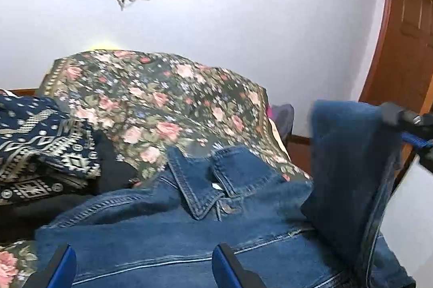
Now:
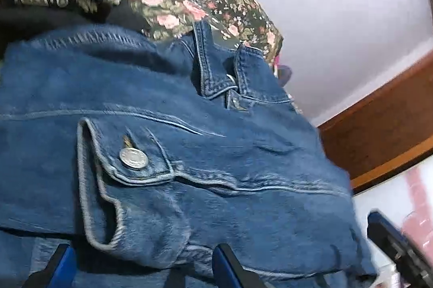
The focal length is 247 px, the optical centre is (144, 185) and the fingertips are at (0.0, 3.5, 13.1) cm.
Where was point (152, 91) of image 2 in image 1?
[150, 237]
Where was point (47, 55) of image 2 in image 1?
[64, 233]
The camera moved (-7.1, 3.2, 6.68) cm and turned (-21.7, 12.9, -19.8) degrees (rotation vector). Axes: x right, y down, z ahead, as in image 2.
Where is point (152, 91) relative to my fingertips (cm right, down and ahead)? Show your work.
Same point in image 1: (150, 237)
Lens distortion: small
Corrected for the turn = (150, 237) rotated by (21.7, -12.9, 19.8) degrees = (92, 133)
Shift in x = 92 - 152 = -60 px
Pixels from centre = 92 - 144 = -52 px
Depth = (focal length * move right - pixels from centre * move ahead) / shift = (247 * (-7.1) - (-52) * 6.68) / (-60) = (-1753.7 - (-347.36)) / (-60) = -1406.34 / (-60) = 23.4 cm
Right of the camera ≈ 0.9 cm
Down from the camera ≈ -9.4 cm
From the fingertips = (right, down, depth) - fingertips = (0.9, -9.4, 23.4) - (0.0, 3.5, 13.1) = (0.9, -12.9, 10.3) cm
Between the fingers? no
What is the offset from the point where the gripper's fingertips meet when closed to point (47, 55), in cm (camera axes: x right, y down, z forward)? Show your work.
Same point in image 1: (64, 233)
Lens distortion: too large to triangulate
Depth by eye ≈ 20.9 cm
Right of the camera ≈ -9.7 cm
Down from the camera ≈ -13.1 cm
From the fingertips = (right, down, depth) - fingertips = (-9.7, -13.1, 20.9) - (0.0, 3.5, 13.1) = (-9.7, -16.6, 7.8) cm
Between the fingers? no
